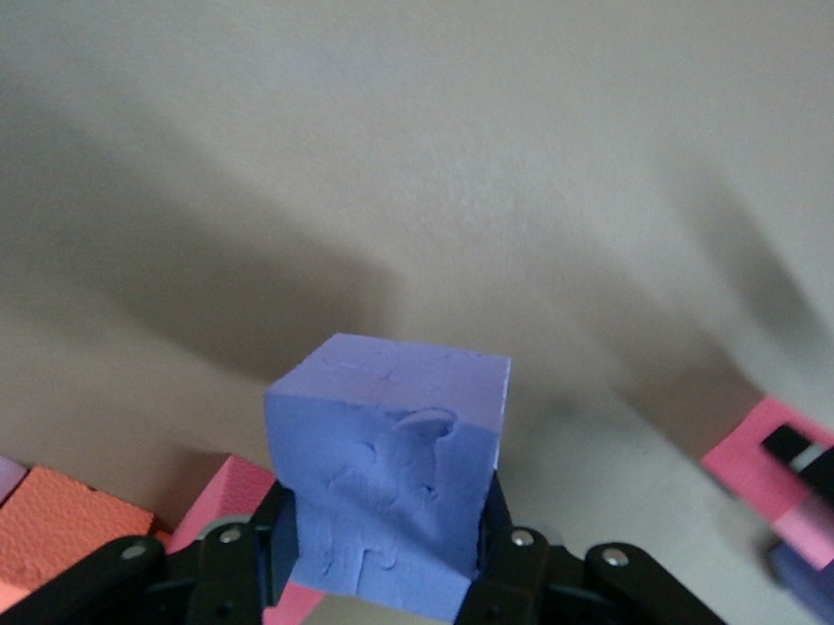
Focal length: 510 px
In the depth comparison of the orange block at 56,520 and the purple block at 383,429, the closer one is the purple block.
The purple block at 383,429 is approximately 0.057 metres in width.
